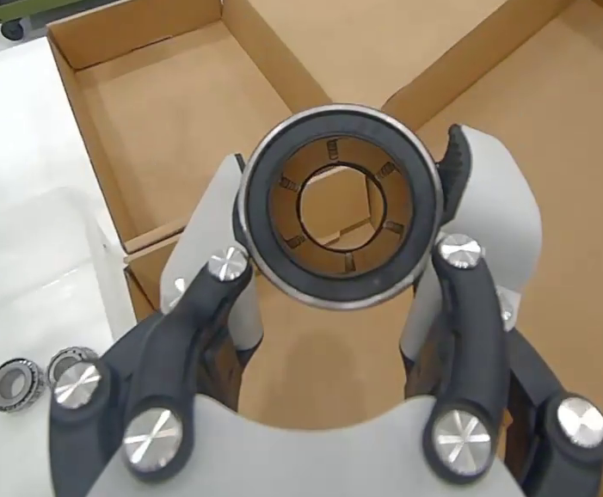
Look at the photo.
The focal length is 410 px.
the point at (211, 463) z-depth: 6.4 cm
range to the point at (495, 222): 9.0 cm
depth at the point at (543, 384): 7.8 cm
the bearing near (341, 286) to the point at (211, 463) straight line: 5.0 cm
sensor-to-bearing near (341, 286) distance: 10.4 cm
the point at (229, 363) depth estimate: 9.3 cm
